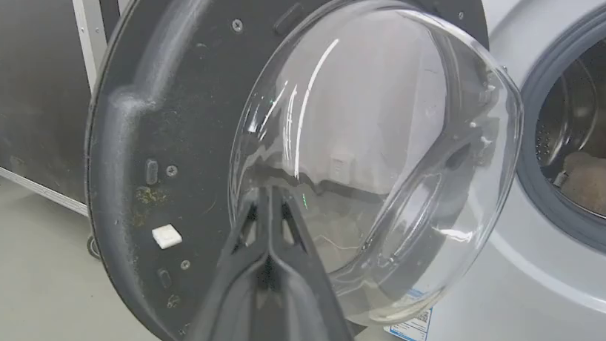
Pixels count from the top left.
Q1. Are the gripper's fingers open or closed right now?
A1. The gripper looks closed.

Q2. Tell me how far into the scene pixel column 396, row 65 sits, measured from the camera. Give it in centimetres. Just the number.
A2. 29.8

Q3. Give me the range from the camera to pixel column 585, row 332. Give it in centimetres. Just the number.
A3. 53.5

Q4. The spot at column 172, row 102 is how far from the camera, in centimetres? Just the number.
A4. 22.3

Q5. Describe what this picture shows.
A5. A robot gripper is in front of the open door of a white front-loading washing machine, with its clear bowl-shaped glass facing the camera and the metal drum partly visible on the right.

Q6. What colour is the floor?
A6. Light grey

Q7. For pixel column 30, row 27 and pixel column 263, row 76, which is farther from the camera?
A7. pixel column 30, row 27

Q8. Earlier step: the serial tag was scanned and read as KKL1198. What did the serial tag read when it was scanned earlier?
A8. The serial tag read KKL1198.

